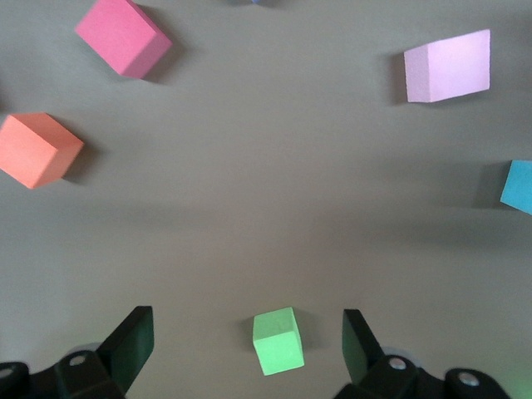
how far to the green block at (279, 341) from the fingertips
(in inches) 11.9
